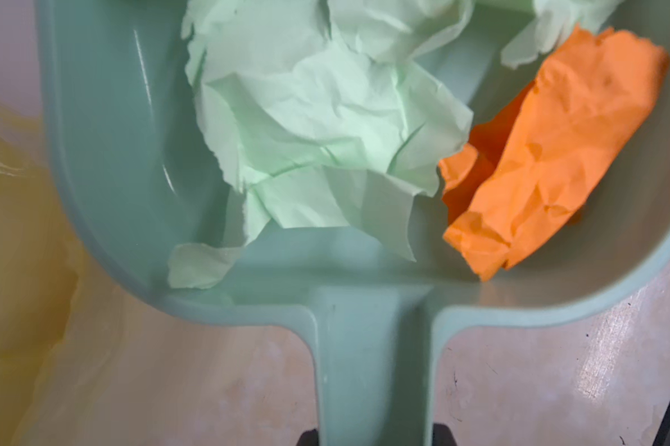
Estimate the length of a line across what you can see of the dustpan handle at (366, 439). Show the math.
Actual size ≈ 2.3 cm
Opposite edges: (319, 441), (431, 438)
Apparent size = √((431 - 319)² + (441 - 438)²) = 112 px
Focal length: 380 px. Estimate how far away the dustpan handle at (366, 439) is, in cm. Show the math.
Depth = focal length · actual size / apparent size = 380 · 2.3 / 112 = 7.8 cm
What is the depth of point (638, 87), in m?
0.082
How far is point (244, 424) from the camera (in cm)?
43.6
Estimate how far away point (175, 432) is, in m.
0.452
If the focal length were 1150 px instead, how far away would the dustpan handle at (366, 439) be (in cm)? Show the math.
Depth = focal length · actual size / apparent size = 1150 · 2.3 / 112 = 23.6 cm
